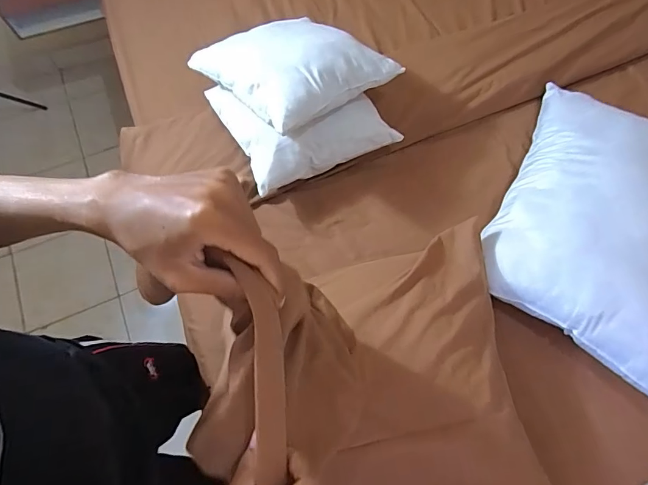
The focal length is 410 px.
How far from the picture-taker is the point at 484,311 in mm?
765

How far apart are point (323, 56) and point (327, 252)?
0.43 m

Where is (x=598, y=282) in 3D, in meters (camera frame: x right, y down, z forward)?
(0.514, 0.073, 0.751)

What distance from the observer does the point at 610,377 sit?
84.4cm

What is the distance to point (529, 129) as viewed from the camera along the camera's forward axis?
3.441 feet

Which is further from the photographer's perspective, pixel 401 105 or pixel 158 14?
pixel 158 14

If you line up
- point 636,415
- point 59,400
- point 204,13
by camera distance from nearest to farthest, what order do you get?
point 59,400 → point 636,415 → point 204,13

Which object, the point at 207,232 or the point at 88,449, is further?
the point at 88,449

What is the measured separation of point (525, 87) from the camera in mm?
1046

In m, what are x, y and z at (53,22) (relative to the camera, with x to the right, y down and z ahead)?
(-0.867, -0.711, 1.343)

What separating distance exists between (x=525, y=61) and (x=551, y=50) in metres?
0.10

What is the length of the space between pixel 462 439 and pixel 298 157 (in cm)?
62.6

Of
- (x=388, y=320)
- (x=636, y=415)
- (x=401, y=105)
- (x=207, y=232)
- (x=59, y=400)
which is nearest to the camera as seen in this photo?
(x=207, y=232)

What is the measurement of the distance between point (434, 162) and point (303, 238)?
384mm

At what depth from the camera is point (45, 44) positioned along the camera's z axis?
5.557 ft

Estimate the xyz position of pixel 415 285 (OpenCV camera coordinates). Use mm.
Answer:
(170, 77, 766)

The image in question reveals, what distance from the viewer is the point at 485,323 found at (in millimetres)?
757

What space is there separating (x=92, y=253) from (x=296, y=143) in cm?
116.7

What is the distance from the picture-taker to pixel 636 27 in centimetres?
111.8

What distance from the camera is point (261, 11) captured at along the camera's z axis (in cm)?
146.4

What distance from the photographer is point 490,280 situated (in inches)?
32.99

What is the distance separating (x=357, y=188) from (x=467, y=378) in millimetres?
492

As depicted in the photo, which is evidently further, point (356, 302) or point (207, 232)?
point (356, 302)
